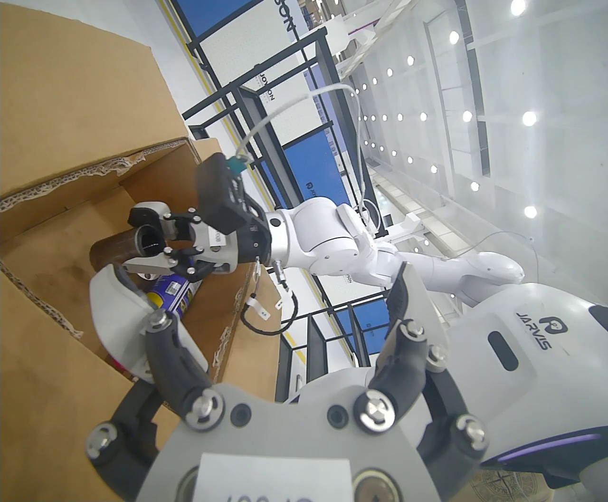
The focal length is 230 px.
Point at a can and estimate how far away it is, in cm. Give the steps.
Pixel: (172, 293)
Opposite edges: (156, 281), (191, 300)
Apparent size = sqrt((191 - 156)**2 + (300 - 281)**2) = 40 px
Real size ~ 6.0 cm
Depth = focal length * real size / apparent size = 230 * 6.0 / 40 = 34.5 cm
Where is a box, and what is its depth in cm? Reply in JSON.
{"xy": [93, 130], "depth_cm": 17.7}
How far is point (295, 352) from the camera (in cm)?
231.5
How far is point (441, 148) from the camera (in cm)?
466.4
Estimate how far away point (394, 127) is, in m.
5.481
